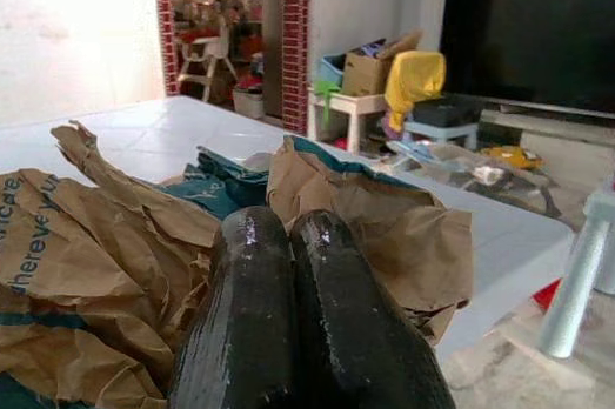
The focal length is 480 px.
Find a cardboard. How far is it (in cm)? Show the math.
Position in the image: (416, 243)
Opposite edges: (283, 145), (471, 294)
Span in the image = √((471 − 283)² + (294 − 145)²) = 240 px
Physical span ≈ 5.8 cm
Distance = focal length × physical span / span in the image = 480 × 5.8 / 240 = 11.6 cm
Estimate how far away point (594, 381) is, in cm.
116.5
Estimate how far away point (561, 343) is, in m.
1.21
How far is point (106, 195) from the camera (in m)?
0.12
